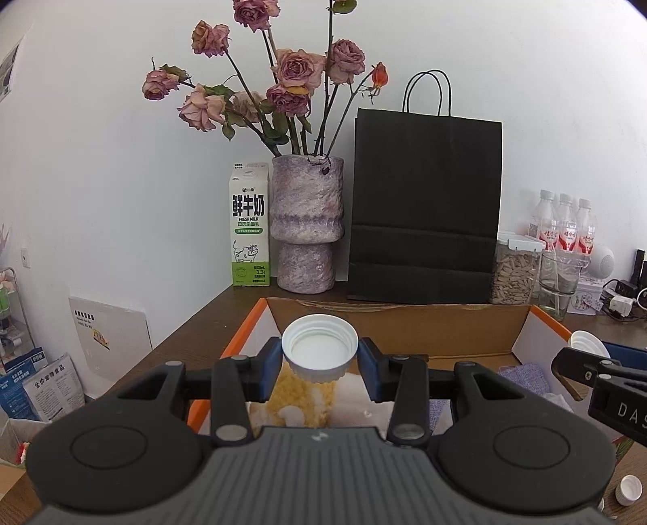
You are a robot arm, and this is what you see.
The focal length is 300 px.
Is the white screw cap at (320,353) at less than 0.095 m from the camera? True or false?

False.

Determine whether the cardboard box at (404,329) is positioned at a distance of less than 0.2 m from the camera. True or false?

False.

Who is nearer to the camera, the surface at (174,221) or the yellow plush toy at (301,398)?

The yellow plush toy at (301,398).

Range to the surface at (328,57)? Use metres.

~0.362 m.

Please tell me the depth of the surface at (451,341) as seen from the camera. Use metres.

~0.331 m.

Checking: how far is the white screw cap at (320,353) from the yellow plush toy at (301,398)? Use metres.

~0.045 m.

